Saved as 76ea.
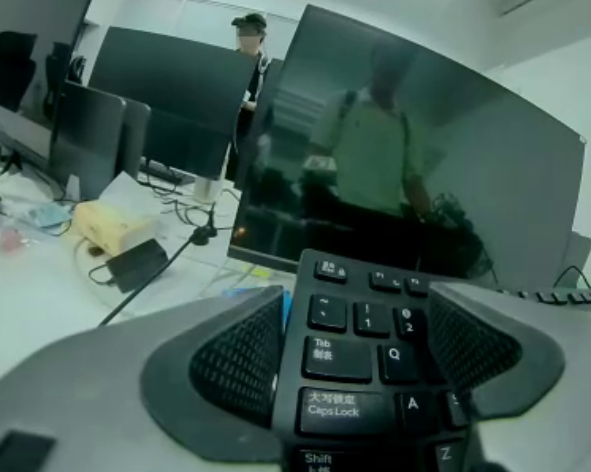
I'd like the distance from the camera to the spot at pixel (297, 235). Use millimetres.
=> 312 mm
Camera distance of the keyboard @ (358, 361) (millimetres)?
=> 87 mm
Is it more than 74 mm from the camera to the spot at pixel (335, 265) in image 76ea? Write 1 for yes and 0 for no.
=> 1
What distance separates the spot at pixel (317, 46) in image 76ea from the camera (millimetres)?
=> 245 mm
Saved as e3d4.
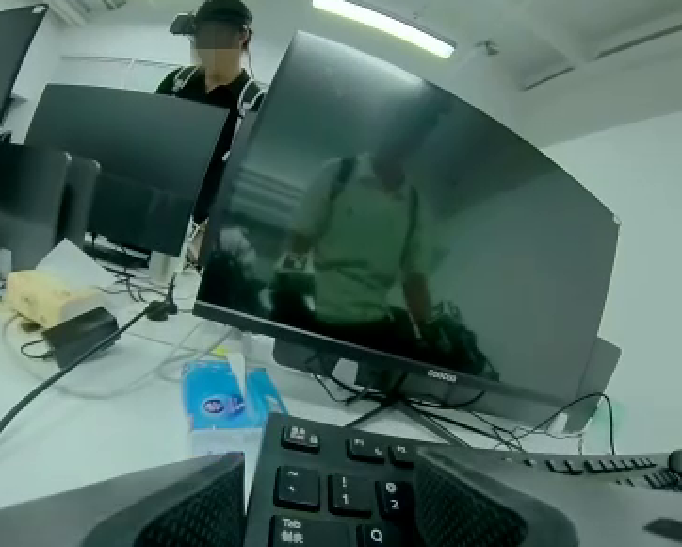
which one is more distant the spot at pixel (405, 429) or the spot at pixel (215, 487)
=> the spot at pixel (405, 429)
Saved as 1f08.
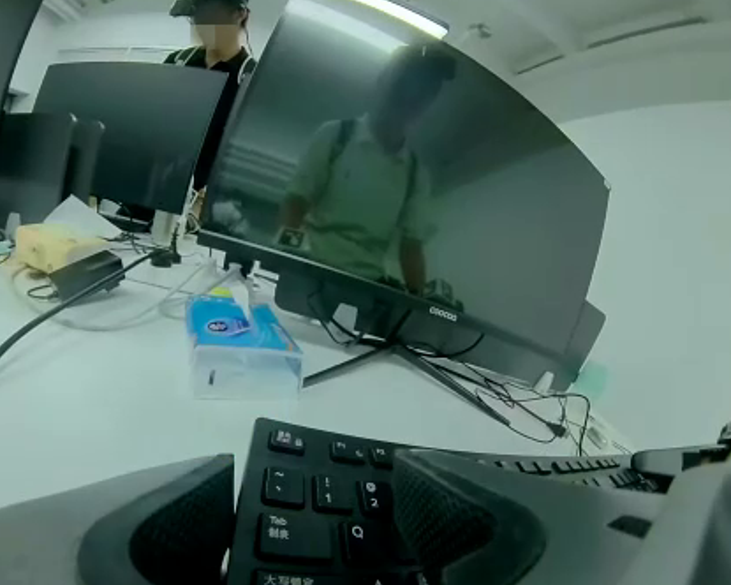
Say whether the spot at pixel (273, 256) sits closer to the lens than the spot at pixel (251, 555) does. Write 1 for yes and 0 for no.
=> 0
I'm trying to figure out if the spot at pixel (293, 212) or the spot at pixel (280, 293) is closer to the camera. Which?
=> the spot at pixel (293, 212)
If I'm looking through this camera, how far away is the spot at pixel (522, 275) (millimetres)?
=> 376 mm
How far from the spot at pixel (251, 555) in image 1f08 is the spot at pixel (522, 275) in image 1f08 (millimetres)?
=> 429 mm
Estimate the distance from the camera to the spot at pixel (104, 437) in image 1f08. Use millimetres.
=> 102 mm
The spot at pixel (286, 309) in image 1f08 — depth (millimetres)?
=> 413 mm
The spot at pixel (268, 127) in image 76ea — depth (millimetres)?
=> 278 mm
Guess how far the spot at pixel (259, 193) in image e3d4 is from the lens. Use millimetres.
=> 287 mm
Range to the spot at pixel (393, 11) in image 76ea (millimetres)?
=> 1828 mm
